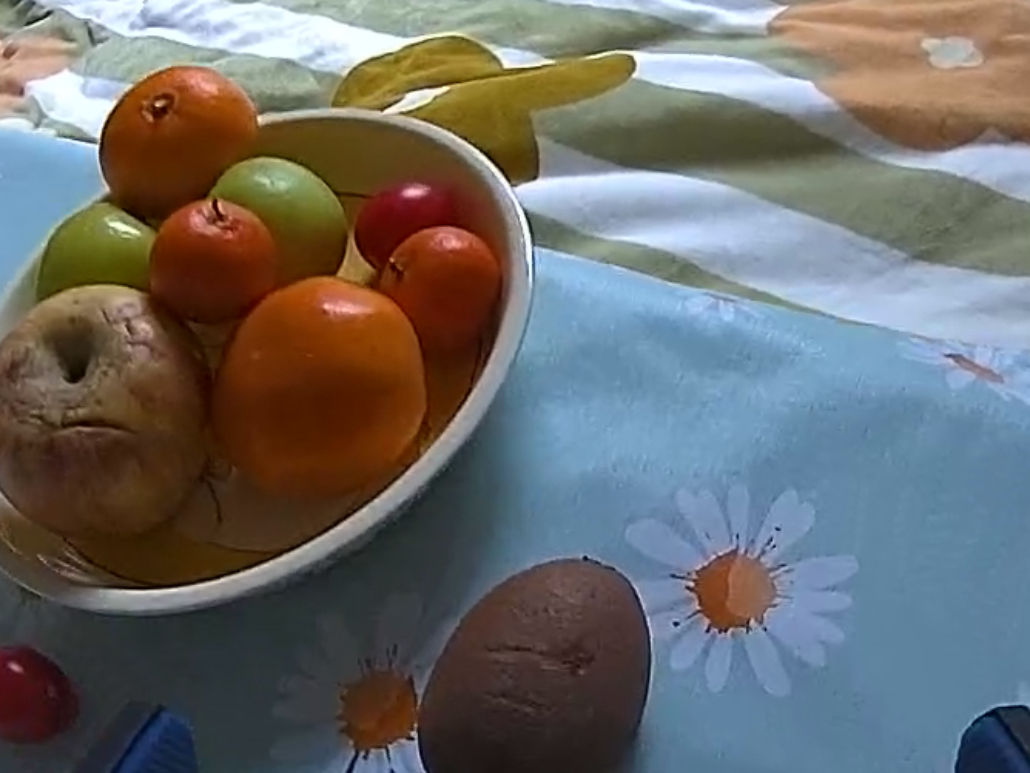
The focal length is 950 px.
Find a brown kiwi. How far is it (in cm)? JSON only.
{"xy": [537, 690], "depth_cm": 19.9}
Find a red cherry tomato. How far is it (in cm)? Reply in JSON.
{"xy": [20, 693], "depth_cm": 22.3}
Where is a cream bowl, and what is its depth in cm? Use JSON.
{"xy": [517, 281], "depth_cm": 26.4}
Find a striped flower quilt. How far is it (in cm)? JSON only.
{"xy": [876, 50], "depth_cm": 65.3}
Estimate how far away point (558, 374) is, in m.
0.291
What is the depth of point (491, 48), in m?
0.721
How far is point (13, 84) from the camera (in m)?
0.836
